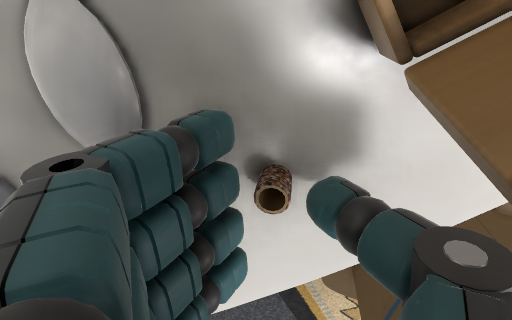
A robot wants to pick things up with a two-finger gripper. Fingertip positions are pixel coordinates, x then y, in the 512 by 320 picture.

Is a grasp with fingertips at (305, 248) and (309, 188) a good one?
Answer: No

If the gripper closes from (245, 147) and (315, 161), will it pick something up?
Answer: No

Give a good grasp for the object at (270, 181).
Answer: [[241, 175], [309, 187]]

